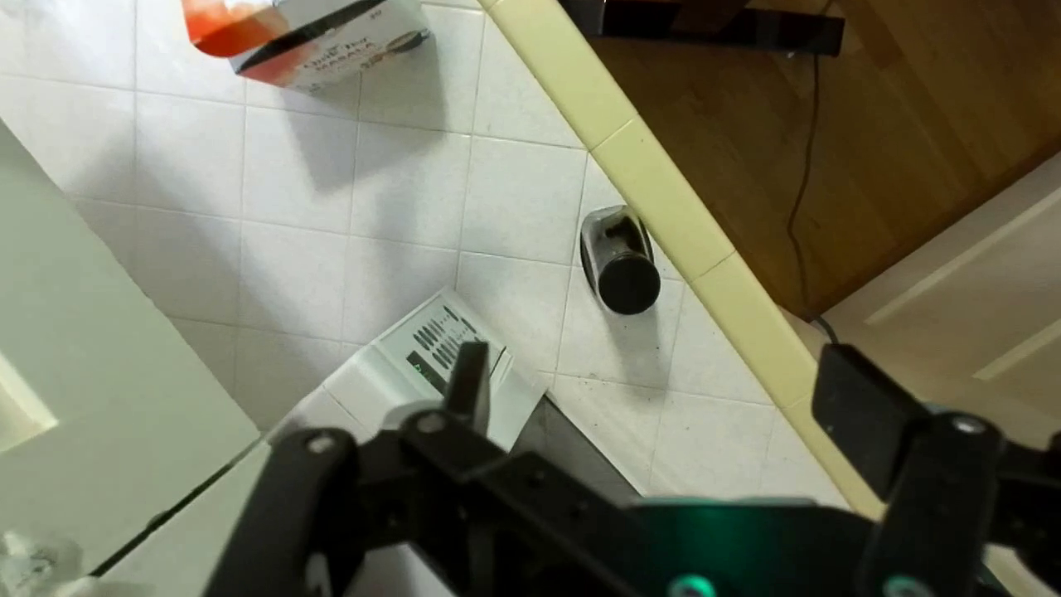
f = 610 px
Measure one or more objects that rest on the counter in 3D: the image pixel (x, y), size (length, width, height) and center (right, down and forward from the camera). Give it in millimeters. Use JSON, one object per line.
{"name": "black pepper grinder", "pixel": [617, 255], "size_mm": [61, 48, 184], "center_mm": [65, -39, 479]}

